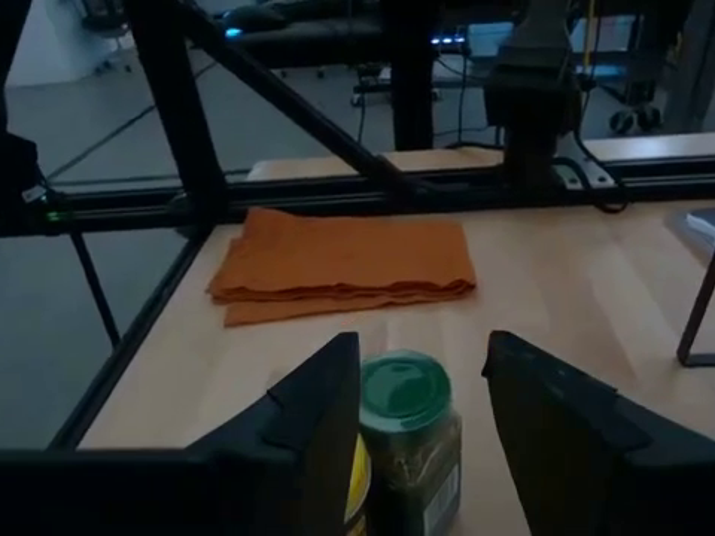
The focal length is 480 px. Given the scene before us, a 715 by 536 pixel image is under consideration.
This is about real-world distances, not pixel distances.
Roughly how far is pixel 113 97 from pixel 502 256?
4.398 meters

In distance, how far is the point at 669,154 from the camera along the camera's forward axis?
0.574m

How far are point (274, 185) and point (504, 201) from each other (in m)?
0.268

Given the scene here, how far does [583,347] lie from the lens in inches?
13.62

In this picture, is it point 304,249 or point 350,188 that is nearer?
point 304,249

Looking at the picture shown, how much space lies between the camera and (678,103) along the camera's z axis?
2.333 meters

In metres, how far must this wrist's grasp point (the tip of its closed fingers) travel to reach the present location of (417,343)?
0.267

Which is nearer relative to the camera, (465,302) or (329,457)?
(329,457)

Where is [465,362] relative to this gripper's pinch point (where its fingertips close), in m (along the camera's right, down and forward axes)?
(0.064, 0.050, 0.240)

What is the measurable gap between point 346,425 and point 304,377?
13 mm

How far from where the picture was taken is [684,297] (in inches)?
14.85

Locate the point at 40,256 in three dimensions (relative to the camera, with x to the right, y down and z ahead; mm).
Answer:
(-1354, -48, 2112)

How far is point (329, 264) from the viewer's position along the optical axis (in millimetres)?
448

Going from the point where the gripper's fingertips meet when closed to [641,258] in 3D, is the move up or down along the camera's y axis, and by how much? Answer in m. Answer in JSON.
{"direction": "up", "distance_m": 0.028}

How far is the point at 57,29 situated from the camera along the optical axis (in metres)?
4.066

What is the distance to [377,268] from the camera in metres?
0.436

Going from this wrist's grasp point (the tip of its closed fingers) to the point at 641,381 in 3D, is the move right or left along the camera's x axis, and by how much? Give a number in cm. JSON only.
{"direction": "right", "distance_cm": 17.6}

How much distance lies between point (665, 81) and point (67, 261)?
9.748 ft

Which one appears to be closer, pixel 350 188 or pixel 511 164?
pixel 511 164

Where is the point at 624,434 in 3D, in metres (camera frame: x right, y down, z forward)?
(0.034, 0.021, 0.060)

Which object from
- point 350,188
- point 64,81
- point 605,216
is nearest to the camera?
point 605,216

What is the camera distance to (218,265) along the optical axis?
496mm

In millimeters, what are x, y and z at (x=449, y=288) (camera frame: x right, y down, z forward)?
(79, 17, 412)

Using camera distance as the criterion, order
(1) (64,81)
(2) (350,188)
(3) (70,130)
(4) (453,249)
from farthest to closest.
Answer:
(1) (64,81), (3) (70,130), (2) (350,188), (4) (453,249)

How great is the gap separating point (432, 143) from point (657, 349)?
2.092 ft

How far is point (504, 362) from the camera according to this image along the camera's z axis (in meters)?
0.091

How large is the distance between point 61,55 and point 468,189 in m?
4.789
